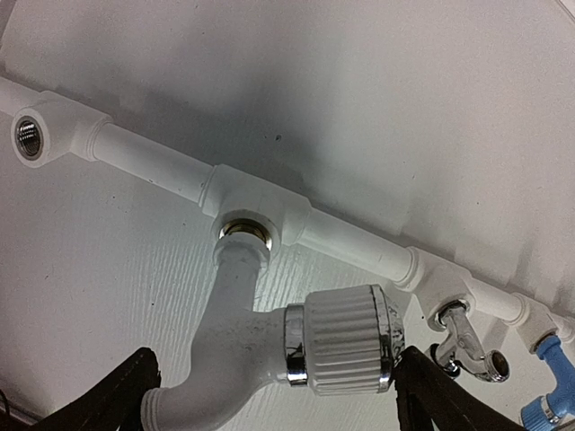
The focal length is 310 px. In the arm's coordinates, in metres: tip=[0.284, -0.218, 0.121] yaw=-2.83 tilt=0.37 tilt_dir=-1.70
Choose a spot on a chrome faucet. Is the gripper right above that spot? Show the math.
Chrome faucet: at (462, 350)
Going straight down, the gripper lands at: (280, 364)
Error right in the picture ≈ 0.116 m
Error up in the picture ≈ -0.038 m, after correcting for the viewing angle (in raw pixels, the point is above the landing spot)
Picture right, in the arm's axes = (cos(yaw), sin(yaw)) = (cos(-2.83), sin(-2.83)) = (-0.952, -0.307)
Picture up, in the arm's axes = (-sin(yaw), cos(yaw)) = (0.307, -0.952)
Move = error right × picture right + error up × picture up = 0.116 × (-0.952, -0.307) + (-0.038) × (0.307, -0.952) = (-0.122, 0.001) m
New position = tip + move = (0.284, -0.218) + (-0.122, 0.001) = (0.162, -0.217) m
Distance to move = √((-0.122)² + 0.001²) = 0.122 m
Lined up (within 0.02 m)? 0.122 ≥ 0.02, so no
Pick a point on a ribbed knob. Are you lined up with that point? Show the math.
Ribbed knob: at (352, 327)
Going straight down, the gripper lands at: (280, 364)
Error right in the picture ≈ 0.020 m
Error up in the picture ≈ 0.019 m
Picture right, in the arm's axes = (cos(yaw), sin(yaw)) = (cos(-2.83), sin(-2.83)) = (-0.952, -0.307)
Picture up, in the arm's axes = (-sin(yaw), cos(yaw)) = (0.307, -0.952)
Move = error right × picture right + error up × picture up = 0.020 × (-0.952, -0.307) + 0.019 × (0.307, -0.952) = (-0.013, -0.024) m
New position = tip + move = (0.284, -0.218) + (-0.013, -0.024) = (0.271, -0.242) m
Distance to move = √((-0.013)² + (-0.024)²) = 0.027 m
Lined up (within 0.02 m)? 0.027 ≥ 0.02, so no
